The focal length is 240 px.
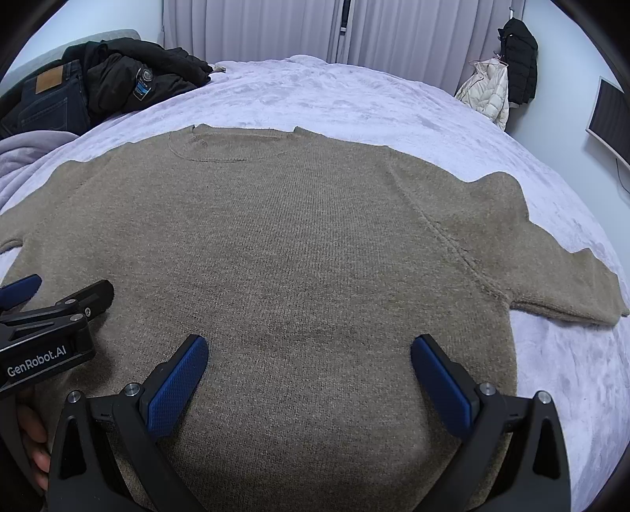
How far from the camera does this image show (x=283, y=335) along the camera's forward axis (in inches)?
4.19

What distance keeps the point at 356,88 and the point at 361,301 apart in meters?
0.607

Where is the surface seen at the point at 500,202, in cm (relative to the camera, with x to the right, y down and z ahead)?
(15.6, -5.4, 14.5)

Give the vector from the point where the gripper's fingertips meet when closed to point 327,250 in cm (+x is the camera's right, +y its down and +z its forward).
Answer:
(0.9, -4.7, 0.9)

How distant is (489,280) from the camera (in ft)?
0.405

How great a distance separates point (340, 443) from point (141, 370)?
3.81 inches

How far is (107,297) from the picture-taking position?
105 millimetres

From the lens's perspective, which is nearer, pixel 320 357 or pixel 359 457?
pixel 359 457

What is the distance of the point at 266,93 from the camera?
14.57 inches

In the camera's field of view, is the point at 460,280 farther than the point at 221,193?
No

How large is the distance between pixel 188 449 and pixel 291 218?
14.2cm

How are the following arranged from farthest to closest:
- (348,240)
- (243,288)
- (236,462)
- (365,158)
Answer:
1. (365,158)
2. (348,240)
3. (243,288)
4. (236,462)

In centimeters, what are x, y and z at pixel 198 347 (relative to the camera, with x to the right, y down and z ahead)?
(-4.7, 3.4, 9.3)

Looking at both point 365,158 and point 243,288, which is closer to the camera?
point 243,288

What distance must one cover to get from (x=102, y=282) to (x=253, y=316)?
9.6 cm

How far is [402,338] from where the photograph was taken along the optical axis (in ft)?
0.344

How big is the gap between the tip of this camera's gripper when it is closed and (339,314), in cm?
2.6

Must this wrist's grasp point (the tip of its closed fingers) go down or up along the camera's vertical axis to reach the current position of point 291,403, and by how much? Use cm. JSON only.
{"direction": "down", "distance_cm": 1.9}

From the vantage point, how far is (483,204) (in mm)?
156

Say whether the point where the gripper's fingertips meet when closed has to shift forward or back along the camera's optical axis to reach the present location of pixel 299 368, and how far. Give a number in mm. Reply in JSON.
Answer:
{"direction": "back", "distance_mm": 32}

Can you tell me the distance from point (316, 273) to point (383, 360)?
0.185ft

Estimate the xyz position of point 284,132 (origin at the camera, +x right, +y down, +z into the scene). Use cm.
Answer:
(-2.8, -15.7, 24.8)

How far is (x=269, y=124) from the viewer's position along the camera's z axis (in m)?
0.272

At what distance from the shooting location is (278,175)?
189 millimetres

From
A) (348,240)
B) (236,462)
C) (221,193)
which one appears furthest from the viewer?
(221,193)

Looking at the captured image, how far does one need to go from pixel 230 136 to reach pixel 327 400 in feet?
0.879

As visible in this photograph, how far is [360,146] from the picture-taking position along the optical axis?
23.0cm
